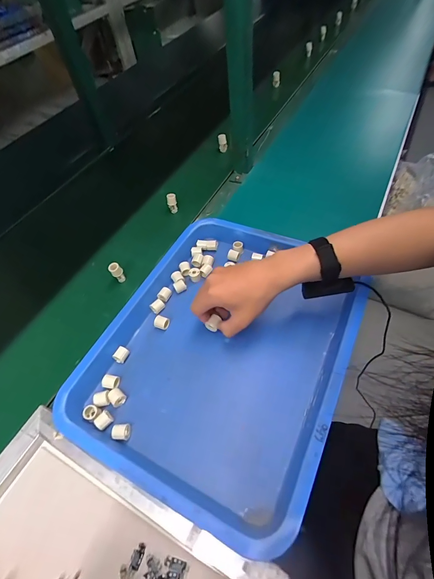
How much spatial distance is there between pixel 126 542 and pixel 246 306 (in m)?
0.307

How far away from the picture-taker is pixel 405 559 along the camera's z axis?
0.349 metres

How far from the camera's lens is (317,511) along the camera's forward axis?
520 millimetres

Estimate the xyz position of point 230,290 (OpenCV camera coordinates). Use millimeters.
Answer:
(18, 2, 401)

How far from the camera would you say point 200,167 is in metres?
0.767

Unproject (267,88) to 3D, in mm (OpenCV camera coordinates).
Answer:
(165, -657, 996)

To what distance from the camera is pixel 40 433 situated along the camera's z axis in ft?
1.343

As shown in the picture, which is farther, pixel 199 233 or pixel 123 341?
pixel 199 233

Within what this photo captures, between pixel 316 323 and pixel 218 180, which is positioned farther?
pixel 218 180

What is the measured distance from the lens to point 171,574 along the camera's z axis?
0.324 metres

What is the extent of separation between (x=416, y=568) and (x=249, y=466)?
199 millimetres

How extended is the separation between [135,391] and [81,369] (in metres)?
0.083

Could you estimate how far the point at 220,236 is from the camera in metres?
0.594

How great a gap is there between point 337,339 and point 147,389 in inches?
11.50

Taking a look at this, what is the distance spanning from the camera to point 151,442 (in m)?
0.405

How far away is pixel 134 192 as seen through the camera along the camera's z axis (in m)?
1.017

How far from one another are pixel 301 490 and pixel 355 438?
29.8 cm

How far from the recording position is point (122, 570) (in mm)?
333

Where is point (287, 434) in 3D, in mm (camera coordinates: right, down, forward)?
(98, 202, 426)

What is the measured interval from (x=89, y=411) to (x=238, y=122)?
102.0 centimetres

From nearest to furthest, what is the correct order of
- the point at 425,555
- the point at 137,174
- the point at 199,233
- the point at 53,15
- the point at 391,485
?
the point at 425,555, the point at 391,485, the point at 199,233, the point at 53,15, the point at 137,174

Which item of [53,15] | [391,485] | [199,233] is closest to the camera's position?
[391,485]

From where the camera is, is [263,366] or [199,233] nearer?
[263,366]
